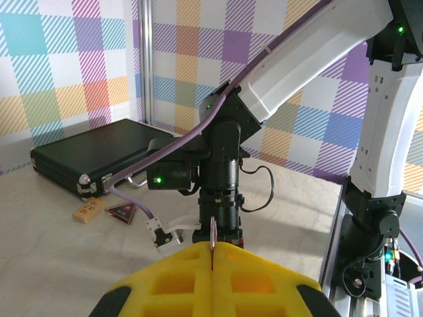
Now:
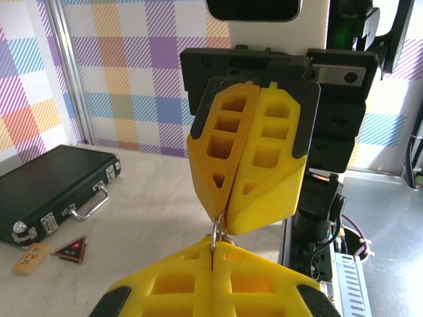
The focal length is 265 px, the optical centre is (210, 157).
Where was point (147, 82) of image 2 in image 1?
[214, 73]
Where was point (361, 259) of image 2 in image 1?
[416, 288]
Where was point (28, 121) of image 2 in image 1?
[102, 93]
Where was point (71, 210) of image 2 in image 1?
[127, 177]
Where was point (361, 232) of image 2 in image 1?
[421, 261]
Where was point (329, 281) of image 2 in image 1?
[376, 300]
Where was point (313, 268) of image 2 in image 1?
[359, 282]
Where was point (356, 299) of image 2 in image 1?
out of view
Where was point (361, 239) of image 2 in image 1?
[419, 268]
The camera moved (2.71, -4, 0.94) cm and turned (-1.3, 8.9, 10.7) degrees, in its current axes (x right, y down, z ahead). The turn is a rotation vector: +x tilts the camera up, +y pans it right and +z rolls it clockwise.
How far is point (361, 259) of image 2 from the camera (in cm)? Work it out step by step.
Match in image 1: (416, 288)
Lens distortion: small
Corrected for the turn = (416, 288) rotated by (1.3, -8.9, -10.7) degrees = (372, 235)
Parallax in y = 235 - 259 = -24 px
Pixels from centre = 235 - 157 = 78 px
Depth = (focal length · move down - pixels from centre · move ahead) / parallax = (265 · (-4) - 78 · 0.94) / (-24) = (-1060 - 73.32) / (-24) = -1133.32 / (-24) = 47.2 cm
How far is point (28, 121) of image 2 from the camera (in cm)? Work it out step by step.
Match in image 1: (102, 93)
Lens distortion: small
Corrected for the turn = (102, 93) rotated by (1.3, -8.9, -10.7) degrees = (38, 108)
Parallax in y = 108 - 121 = -13 px
Pixels from centre = 108 - 157 = -49 px
Depth = (focal length · move down - pixels from centre · move ahead) / parallax = (265 · (-4) - (-49) · 0.94) / (-13) = (-1060 - (-46.06)) / (-13) = -1013.94 / (-13) = 78.0 cm
